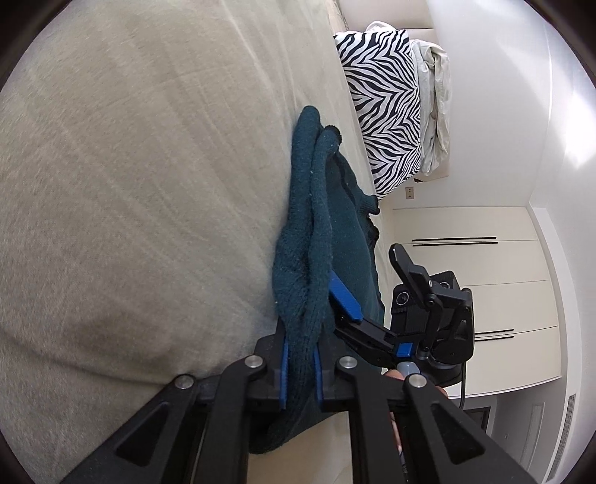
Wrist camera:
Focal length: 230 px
Find the depth of point (x=256, y=175). Tell me briefly.
=> Looking through the camera, point (x=256, y=175) is about 10.8 centimetres away.
Which object, point (x=349, y=267) or point (x=446, y=169), has more distance to the camera? Tell me briefly.
=> Of the two, point (x=349, y=267) and point (x=446, y=169), the farther is point (x=446, y=169).
Camera-to-point (x=363, y=169) range? Tell me briefly.
=> Relative to the camera, point (x=363, y=169) sits at a depth of 49.3 centimetres.
Which is at less depth: point (x=319, y=326) or point (x=230, y=385)? Tell me briefly.
=> Depth-wise, of point (x=319, y=326) and point (x=230, y=385), the nearer is point (x=230, y=385).
Roughly how far is point (x=399, y=334) from point (x=363, y=169) in the actual scene? Tell me briefly.
=> Straight-line distance, point (x=399, y=334) to point (x=363, y=169): 40.6 centimetres.
